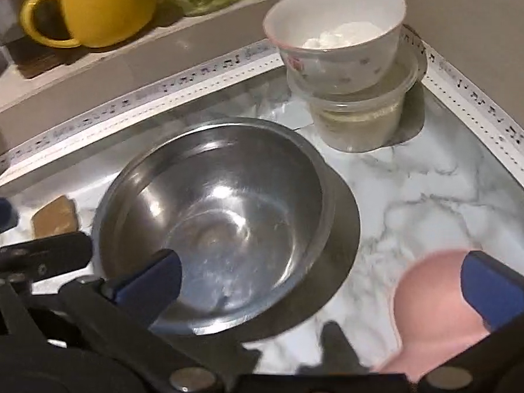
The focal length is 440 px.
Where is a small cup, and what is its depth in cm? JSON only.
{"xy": [301, 17], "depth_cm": 36.1}
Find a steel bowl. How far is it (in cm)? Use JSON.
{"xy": [236, 196], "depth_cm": 38.2}
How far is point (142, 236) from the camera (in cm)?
34.0
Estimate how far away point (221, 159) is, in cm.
37.8
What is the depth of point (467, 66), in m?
0.335
